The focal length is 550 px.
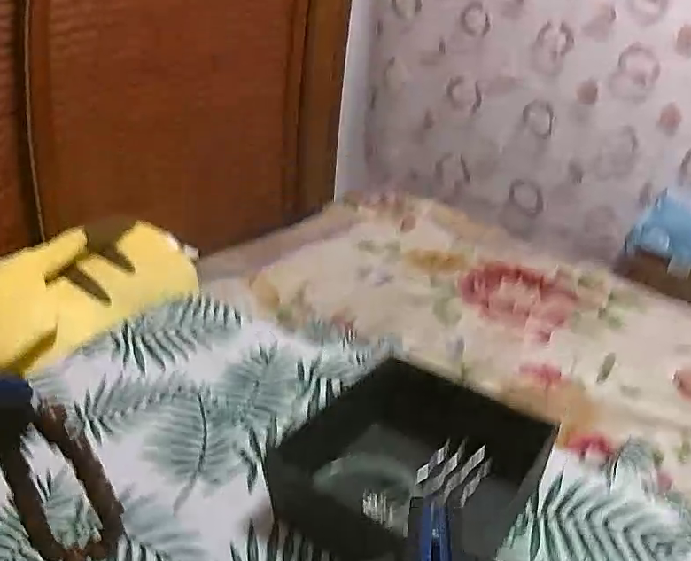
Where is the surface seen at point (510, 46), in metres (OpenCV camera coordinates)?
(0.589, -0.926, 1.907)

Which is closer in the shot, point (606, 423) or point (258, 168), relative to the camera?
point (606, 423)

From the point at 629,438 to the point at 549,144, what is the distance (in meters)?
1.467

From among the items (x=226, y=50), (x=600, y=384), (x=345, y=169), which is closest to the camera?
(x=600, y=384)

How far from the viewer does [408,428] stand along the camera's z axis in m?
0.374

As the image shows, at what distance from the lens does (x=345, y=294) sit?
112.3cm

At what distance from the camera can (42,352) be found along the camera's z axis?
646 millimetres

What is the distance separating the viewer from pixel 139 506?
315mm

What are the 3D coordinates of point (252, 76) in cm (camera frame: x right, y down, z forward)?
(-23.3, -49.0, 123.5)

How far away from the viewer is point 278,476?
11.15 inches

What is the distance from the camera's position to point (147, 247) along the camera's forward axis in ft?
2.637

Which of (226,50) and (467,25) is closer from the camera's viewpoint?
(226,50)

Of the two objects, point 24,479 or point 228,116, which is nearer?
point 24,479

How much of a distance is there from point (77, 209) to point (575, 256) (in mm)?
1779

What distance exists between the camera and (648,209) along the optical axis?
181.7 cm

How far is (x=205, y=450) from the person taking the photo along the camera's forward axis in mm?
363

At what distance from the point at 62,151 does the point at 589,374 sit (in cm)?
106.1

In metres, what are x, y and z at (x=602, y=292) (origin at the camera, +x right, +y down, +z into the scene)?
(0.613, 0.013, 1.211)

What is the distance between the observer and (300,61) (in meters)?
1.343

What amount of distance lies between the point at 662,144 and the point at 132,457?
197.0 centimetres

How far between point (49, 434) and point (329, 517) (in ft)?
0.497

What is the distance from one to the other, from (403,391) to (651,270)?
5.204 ft

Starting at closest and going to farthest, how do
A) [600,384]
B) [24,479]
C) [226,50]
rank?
[24,479], [600,384], [226,50]
